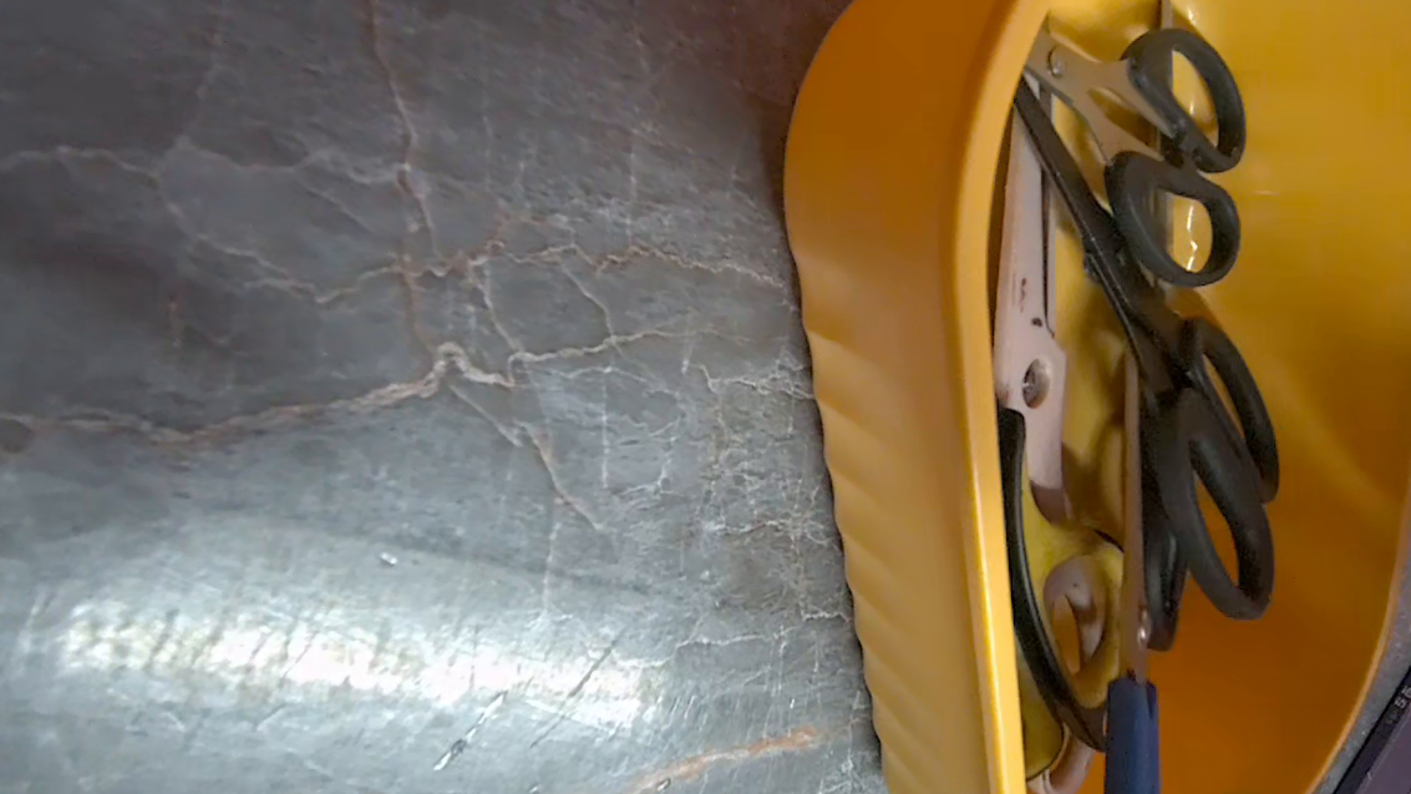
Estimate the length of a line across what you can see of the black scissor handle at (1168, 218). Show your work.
Actual size: about 2.8 cm
Opposite edges: (1151, 275), (1185, 168)
Size in pixels = sqrt((1185 - 1151)^2 + (275 - 168)^2) = 112 px
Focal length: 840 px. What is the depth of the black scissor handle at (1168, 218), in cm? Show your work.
Distance = focal length * actual size / size in pixels = 840 * 2.8 / 112 = 21.0 cm
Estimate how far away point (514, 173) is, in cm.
14.1
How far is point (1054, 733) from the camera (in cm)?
23.7
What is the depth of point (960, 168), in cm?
11.0
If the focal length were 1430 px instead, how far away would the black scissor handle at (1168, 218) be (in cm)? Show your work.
Distance = focal length * actual size / size in pixels = 1430 * 2.8 / 112 = 35.7 cm
